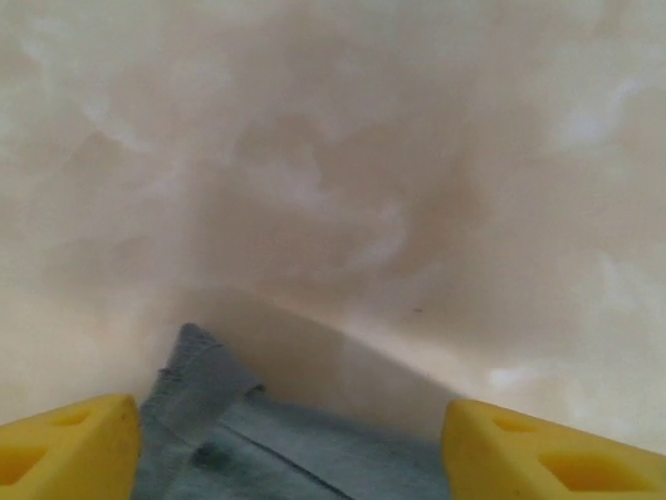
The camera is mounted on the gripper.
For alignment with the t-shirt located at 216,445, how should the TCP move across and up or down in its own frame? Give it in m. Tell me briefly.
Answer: The gripper should go 0.018 m left and 0.023 m down.
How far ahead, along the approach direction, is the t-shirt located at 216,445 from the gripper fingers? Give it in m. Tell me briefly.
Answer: Estimated 0.014 m.
